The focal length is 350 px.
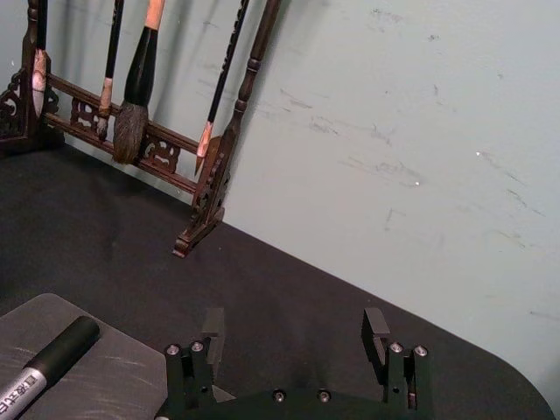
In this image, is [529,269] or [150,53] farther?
[529,269]

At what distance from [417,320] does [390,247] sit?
0.316 ft

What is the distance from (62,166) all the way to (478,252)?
1.643ft

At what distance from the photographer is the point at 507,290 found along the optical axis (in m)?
0.372

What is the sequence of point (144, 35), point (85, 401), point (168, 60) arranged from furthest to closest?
point (168, 60) > point (144, 35) > point (85, 401)

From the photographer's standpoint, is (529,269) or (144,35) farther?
(529,269)

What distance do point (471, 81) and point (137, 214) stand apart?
1.223 ft

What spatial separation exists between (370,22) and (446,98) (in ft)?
0.337

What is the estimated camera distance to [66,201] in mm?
374

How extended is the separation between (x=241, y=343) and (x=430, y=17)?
335 millimetres

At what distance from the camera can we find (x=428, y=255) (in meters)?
0.386

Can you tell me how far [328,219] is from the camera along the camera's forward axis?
40.7 cm

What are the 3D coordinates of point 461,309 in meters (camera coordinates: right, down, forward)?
(0.212, 0.115, 0.395)

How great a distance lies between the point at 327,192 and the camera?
0.397 meters

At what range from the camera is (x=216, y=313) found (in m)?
0.156

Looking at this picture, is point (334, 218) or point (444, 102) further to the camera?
point (334, 218)

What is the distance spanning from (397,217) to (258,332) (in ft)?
0.641

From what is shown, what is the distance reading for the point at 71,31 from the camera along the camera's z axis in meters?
0.425

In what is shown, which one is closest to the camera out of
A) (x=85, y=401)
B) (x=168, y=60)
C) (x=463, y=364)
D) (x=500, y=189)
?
(x=85, y=401)

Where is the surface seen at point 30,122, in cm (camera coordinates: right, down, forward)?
(-29.5, -10.5, 40.6)

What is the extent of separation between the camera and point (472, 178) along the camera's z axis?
1.133 ft

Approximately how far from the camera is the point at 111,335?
0.847ft

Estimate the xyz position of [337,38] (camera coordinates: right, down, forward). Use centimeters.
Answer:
(5.9, -17.0, 33.9)
